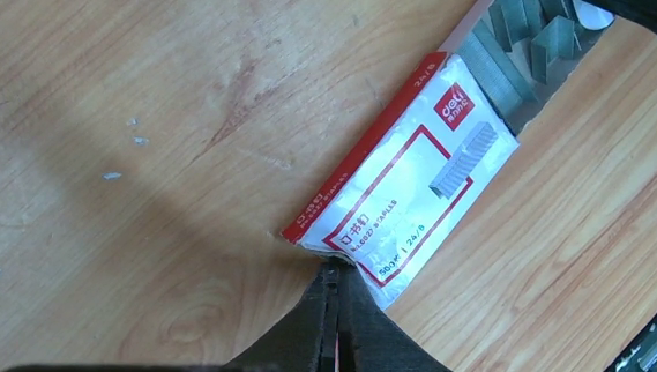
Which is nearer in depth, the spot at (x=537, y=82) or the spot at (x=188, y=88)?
Going with the spot at (x=188, y=88).
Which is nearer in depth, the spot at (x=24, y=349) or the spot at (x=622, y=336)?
Going with the spot at (x=24, y=349).
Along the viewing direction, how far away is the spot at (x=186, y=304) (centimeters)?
14 centimeters.
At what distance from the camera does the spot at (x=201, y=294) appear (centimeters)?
Estimated at 14 centimeters.
